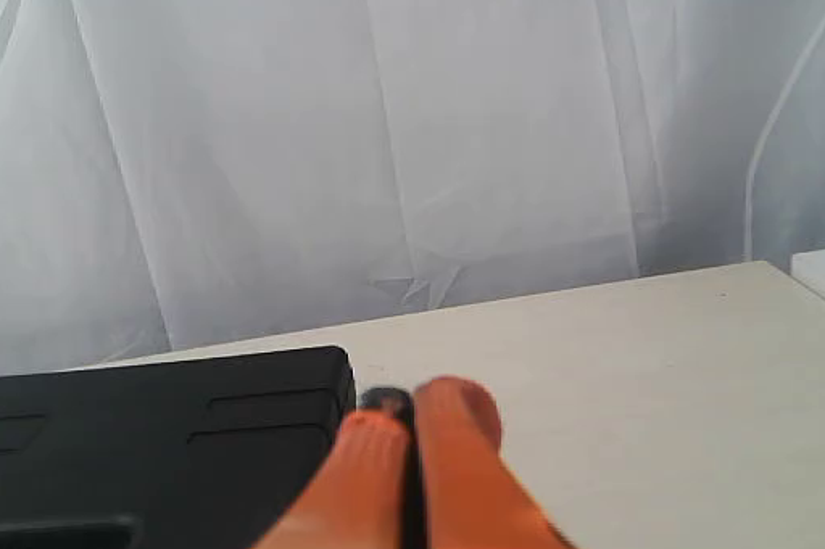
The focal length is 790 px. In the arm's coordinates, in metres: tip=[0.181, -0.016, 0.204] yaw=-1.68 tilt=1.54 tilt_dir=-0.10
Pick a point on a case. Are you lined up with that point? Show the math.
Case: pixel (115, 482)
Where the gripper would land if lowered straight down: below the picture
Offset right in the picture ≈ -0.189 m
Offset up in the picture ≈ 0.255 m
Picture right, in the arm's axes = (cos(yaw), sin(yaw)) = (cos(-1.68), sin(-1.68)) = (-0.109, -0.994)
Picture up, in the arm's axes = (-sin(yaw), cos(yaw)) = (0.994, -0.109)
Move = offset right × picture right + offset up × picture up = -0.189 × (-0.109, -0.994) + 0.255 × (0.994, -0.109) = (0.274, 0.160) m
Goal = tip + move = (0.181, -0.016) + (0.274, 0.160) = (0.455, 0.144) m
Distance to move = √(0.274² + 0.160²) = 0.317 m
Lined up (within 0.02 m)? 0.317 ≥ 0.02, so no
